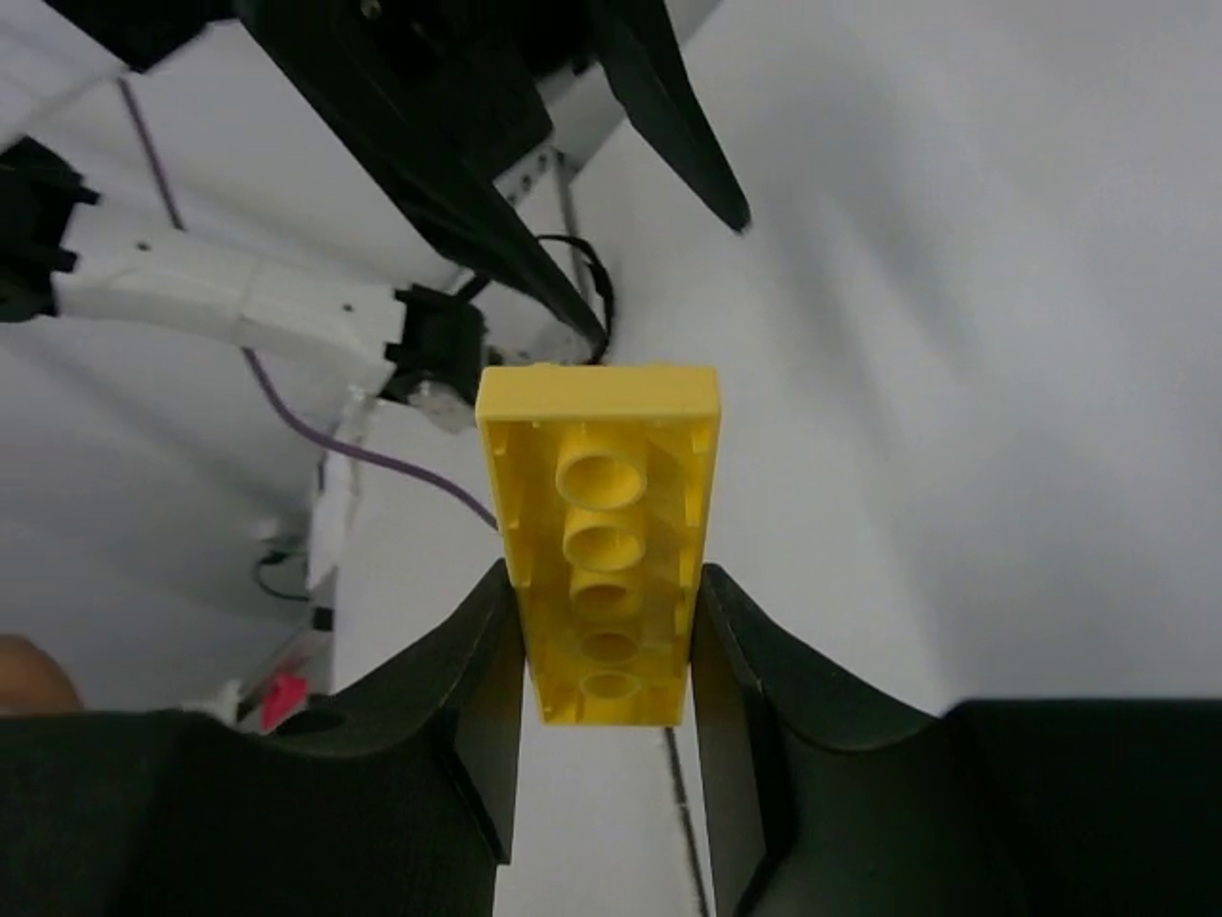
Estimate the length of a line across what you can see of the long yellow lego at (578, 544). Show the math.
Real span ≈ 3.0 cm
Edge pixels: (505, 544), (703, 546)
Span in pixels = √((703 - 505)² + (546 - 544)²) = 198 px
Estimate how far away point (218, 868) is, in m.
0.039
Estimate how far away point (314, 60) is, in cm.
18.1
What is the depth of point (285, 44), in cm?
17.7
